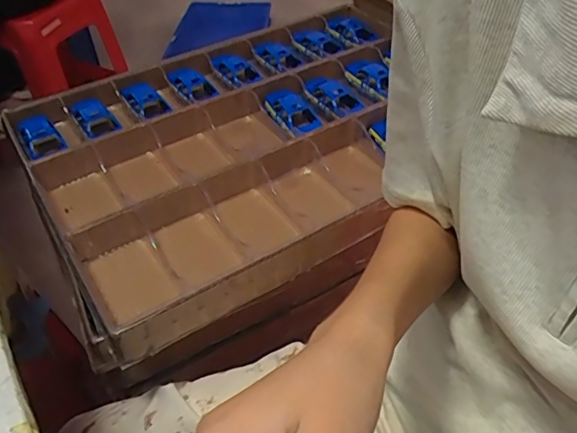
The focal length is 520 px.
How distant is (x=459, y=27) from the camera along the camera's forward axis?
280mm

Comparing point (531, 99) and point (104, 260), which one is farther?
point (104, 260)

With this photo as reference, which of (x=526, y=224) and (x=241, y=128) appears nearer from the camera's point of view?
(x=526, y=224)

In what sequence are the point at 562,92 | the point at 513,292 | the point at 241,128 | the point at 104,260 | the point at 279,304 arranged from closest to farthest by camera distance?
the point at 562,92 → the point at 513,292 → the point at 104,260 → the point at 279,304 → the point at 241,128

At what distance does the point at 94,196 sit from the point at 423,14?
1.759ft

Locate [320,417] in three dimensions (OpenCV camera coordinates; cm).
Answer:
(1.2, 7.8, 20.0)

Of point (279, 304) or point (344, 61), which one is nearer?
point (279, 304)

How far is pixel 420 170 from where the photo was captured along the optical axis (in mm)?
374

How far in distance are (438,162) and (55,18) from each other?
147.9cm

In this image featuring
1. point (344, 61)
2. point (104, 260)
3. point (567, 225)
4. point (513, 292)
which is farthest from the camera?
point (344, 61)

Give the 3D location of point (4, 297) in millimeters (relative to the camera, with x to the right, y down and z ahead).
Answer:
(-350, 99, 637)

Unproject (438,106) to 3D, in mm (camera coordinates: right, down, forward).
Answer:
(89, -65, 307)

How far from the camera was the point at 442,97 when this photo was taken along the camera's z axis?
0.985 feet

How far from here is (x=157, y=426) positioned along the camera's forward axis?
1.677 ft

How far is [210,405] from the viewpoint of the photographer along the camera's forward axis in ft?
1.706

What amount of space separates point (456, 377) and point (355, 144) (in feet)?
1.392

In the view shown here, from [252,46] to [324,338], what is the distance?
0.783 metres

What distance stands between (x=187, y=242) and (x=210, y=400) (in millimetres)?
210

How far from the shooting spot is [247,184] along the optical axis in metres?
0.677

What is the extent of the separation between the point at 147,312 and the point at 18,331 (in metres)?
0.266

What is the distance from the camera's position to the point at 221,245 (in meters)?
0.683

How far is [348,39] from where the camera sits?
989mm

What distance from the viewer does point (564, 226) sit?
262 millimetres
